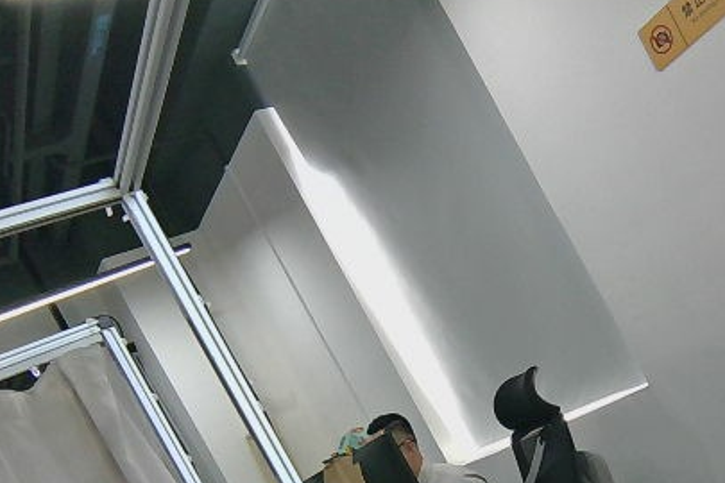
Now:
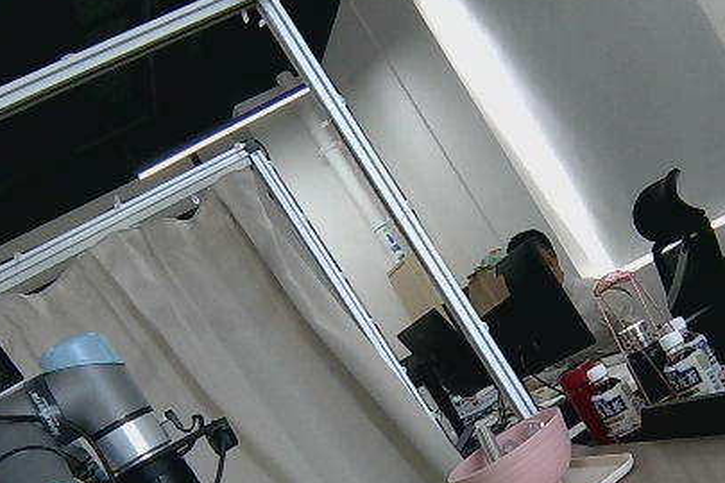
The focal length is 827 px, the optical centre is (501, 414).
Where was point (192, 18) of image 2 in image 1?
[57, 208]
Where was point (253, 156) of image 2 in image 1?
[105, 332]
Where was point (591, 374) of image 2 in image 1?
out of view
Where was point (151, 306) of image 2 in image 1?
out of view
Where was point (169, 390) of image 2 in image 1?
out of view
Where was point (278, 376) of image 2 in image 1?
out of view
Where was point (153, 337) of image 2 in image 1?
out of view
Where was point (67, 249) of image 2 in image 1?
out of view
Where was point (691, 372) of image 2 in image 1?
out of view
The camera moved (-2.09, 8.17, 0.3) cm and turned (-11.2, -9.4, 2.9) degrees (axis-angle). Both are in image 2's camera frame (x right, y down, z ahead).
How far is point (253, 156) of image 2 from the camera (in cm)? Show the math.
In image 1: (105, 332)
Lens distortion: small
Without the rotation = (105, 332) rotated by (11.2, 9.4, -2.9) degrees = (243, 190)
Disparity in y = 190 - 156 = 34 px
Pixels from centre = 190 - 414 = -224 px
Depth = (focal length * move down - pixels from centre * move ahead) / disparity = (827 * 8.17 - (-224) * 0.3) / 34 = (6756.59 - (-67.2)) / 34 = 6823.79 / 34 = 200.7 cm
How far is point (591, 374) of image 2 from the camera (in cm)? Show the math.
In image 1: out of view, so can't triangulate
Depth: about 129.0 cm
